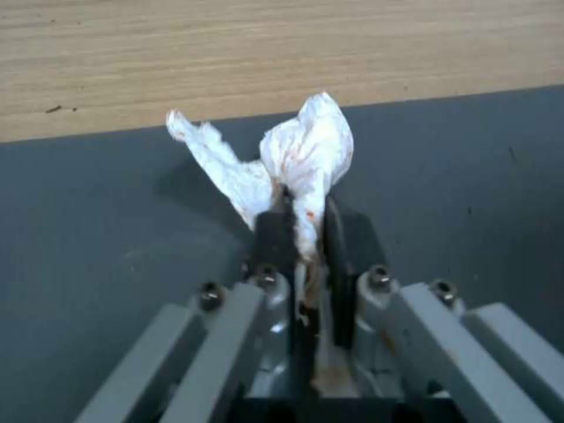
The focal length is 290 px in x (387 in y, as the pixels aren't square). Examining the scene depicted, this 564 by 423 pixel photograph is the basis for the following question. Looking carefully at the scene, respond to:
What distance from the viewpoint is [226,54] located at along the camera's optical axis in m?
0.171

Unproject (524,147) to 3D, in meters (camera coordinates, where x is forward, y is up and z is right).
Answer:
(0.152, 0.025, 0.129)

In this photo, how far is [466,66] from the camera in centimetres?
18.9

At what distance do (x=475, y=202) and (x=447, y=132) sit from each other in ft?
0.120

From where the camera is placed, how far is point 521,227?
12.5cm

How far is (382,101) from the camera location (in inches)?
6.34

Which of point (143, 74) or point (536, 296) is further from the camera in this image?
point (143, 74)

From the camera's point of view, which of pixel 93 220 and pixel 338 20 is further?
pixel 338 20

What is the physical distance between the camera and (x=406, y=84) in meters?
0.172

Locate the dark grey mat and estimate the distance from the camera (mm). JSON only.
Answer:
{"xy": [117, 236], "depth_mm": 115}

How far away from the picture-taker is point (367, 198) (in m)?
0.125

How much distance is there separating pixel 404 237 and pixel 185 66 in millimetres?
134

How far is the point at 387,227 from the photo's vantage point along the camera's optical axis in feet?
0.388

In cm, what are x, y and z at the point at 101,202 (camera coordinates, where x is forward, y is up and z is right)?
(11.9, 0.2, -7.5)

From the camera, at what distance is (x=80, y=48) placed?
6.41 inches

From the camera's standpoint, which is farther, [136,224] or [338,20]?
[338,20]

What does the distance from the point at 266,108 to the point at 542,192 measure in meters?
0.139

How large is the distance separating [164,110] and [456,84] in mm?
173
